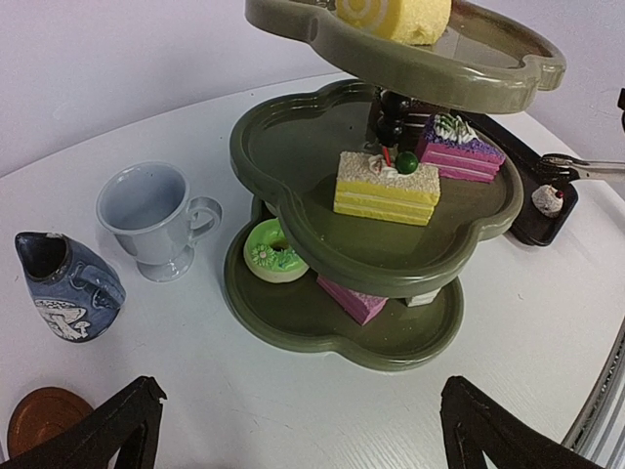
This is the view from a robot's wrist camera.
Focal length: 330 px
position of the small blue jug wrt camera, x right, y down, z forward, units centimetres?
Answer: (-19.3, 5.3, 23.6)
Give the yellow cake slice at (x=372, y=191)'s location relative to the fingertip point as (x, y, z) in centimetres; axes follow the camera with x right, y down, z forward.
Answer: (4.3, -7.6, 10.5)
